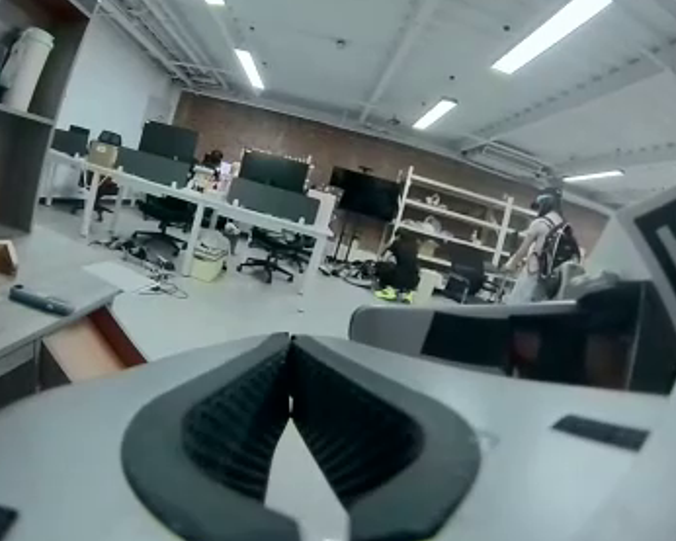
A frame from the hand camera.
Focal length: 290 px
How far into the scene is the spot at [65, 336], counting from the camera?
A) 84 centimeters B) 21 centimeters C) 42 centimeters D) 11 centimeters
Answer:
C
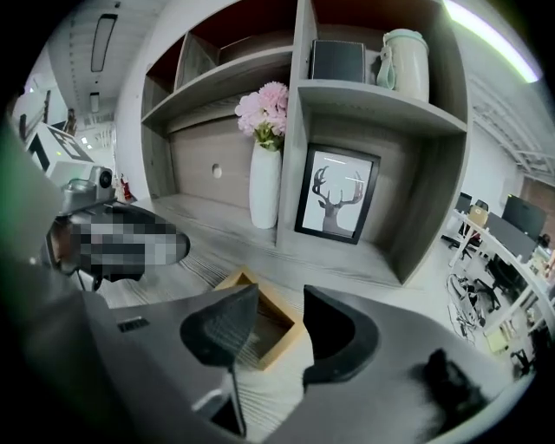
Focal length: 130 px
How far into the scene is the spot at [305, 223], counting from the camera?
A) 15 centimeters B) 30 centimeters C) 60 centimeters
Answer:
B
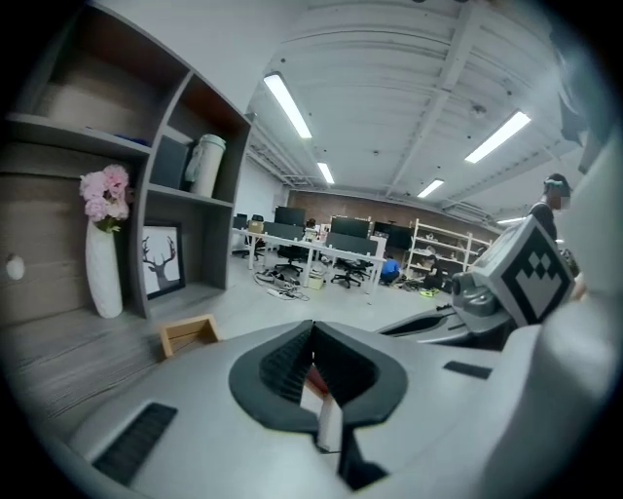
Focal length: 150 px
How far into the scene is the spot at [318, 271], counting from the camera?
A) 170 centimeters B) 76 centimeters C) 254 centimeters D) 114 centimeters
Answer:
C
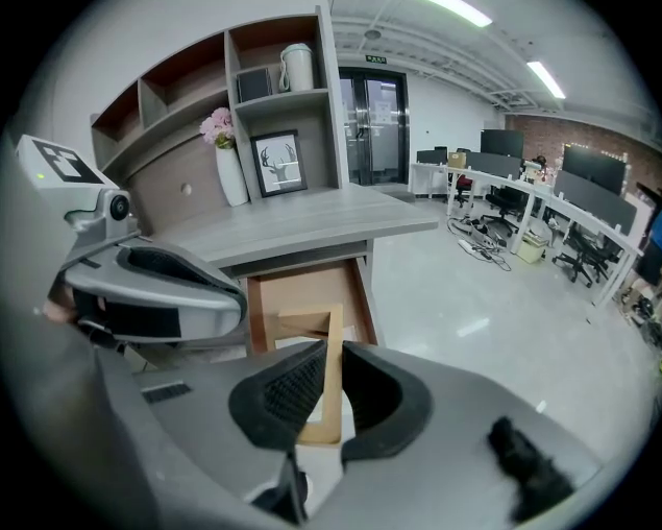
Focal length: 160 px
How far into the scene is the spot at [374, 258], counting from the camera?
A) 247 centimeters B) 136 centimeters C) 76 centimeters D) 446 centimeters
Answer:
B
